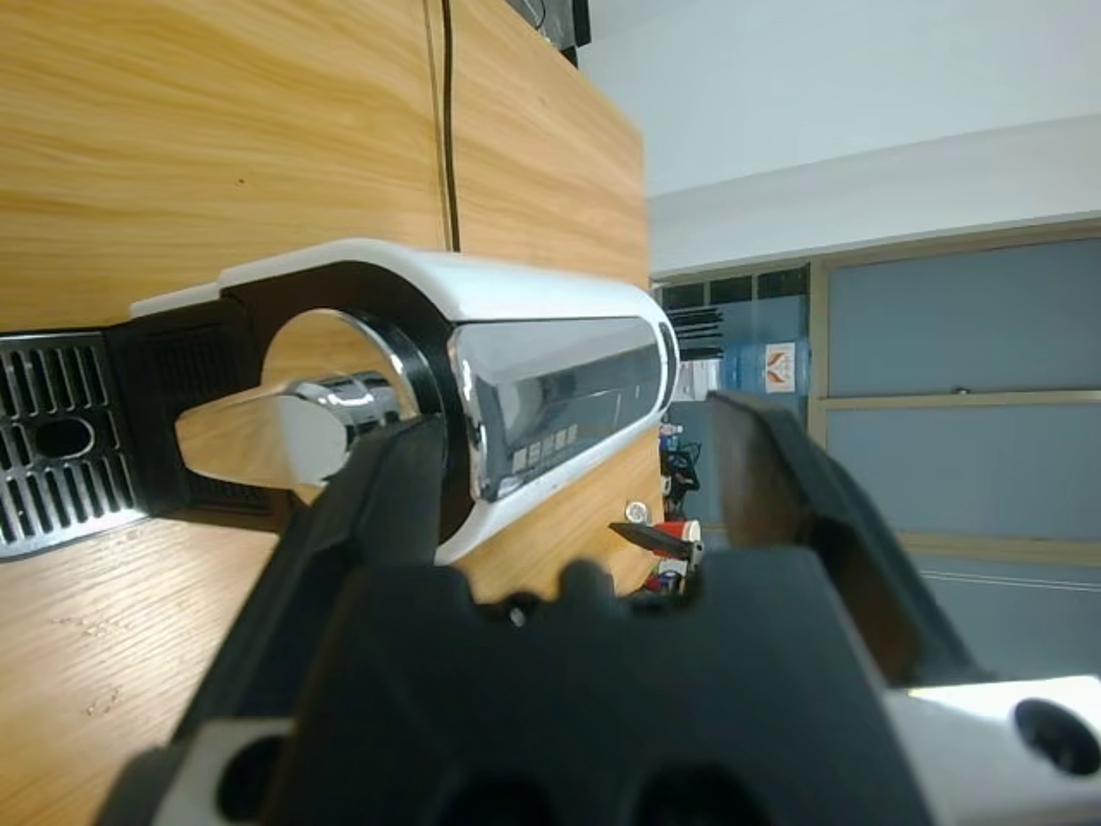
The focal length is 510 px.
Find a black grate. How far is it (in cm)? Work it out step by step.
Position in the image: (66, 486)
Opposite edges: (71, 334), (71, 539)
Apparent size = 539 − 334 = 205 px
Real size ≈ 8.1 cm
Depth = focal length × real size / apparent size = 510 × 8.1 / 205 = 20.2 cm
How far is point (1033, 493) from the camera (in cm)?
168.7
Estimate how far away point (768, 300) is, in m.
1.905
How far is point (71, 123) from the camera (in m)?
0.214
